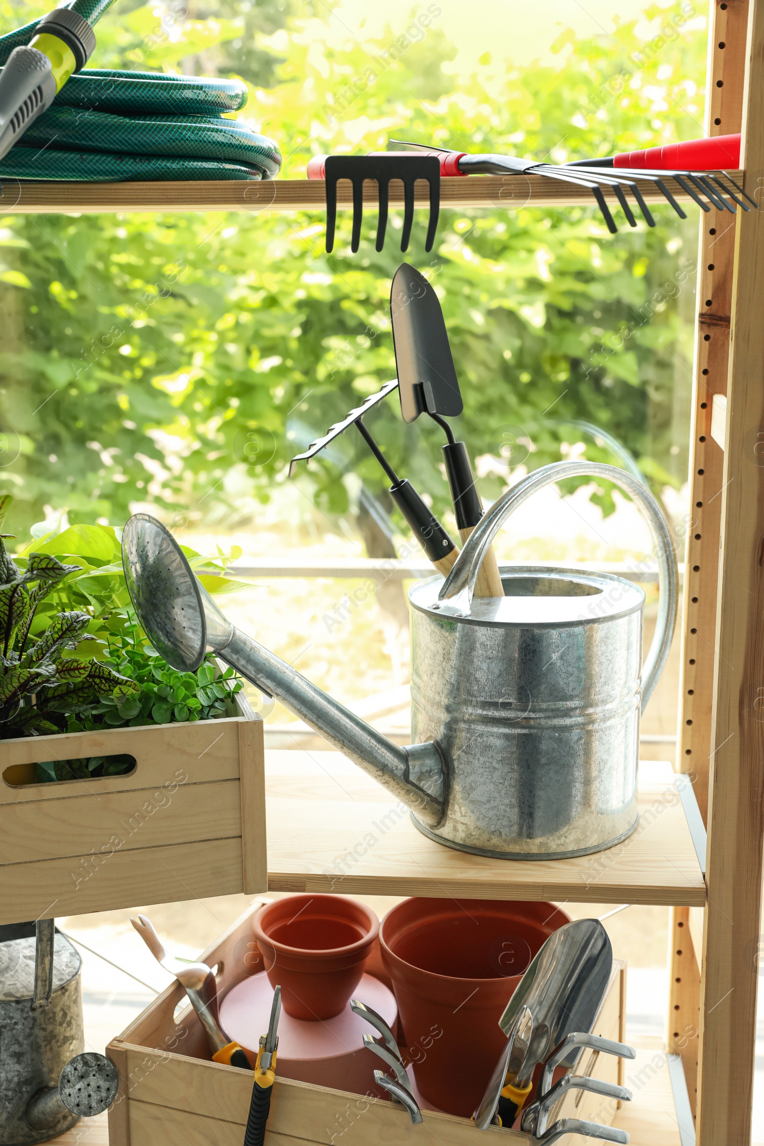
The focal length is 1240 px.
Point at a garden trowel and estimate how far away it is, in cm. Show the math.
Location: (435, 398)
Opposite edges: (401, 265), (490, 595)
Apparent size = sqrt((490 - 401)**2 + (595 - 265)**2) = 342 px
True size ~ 25.3 cm
Depth = focal length * true size / apparent size = 1240 * 25.3 / 342 = 91.7 cm
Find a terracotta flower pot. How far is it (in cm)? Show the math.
Location: (460, 986)
Opposite edges: (434, 1105), (478, 901)
Apparent size = sqrt((478 - 434)**2 + (1105 - 901)**2) = 209 px
True size ~ 16.1 cm
Depth = focal length * true size / apparent size = 1240 * 16.1 / 209 = 95.5 cm
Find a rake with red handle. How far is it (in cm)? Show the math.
Location: (620, 173)
Opposite edges: (383, 153), (757, 204)
Apparent size = sqrt((757 - 383)**2 + (204 - 153)**2) = 377 px
True size ~ 26.2 cm
Depth = focal length * true size / apparent size = 1240 * 26.2 / 377 = 86.2 cm
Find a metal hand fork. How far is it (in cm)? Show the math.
Location: (389, 1059)
Opposite edges: (359, 1000), (417, 1123)
Apparent size = sqrt((417 - 359)**2 + (1123 - 1000)**2) = 136 px
True size ~ 9.9 cm
Depth = focal length * true size / apparent size = 1240 * 9.9 / 136 = 90.3 cm
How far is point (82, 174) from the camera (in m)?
0.883
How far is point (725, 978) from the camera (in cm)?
89.1
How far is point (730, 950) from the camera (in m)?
0.892
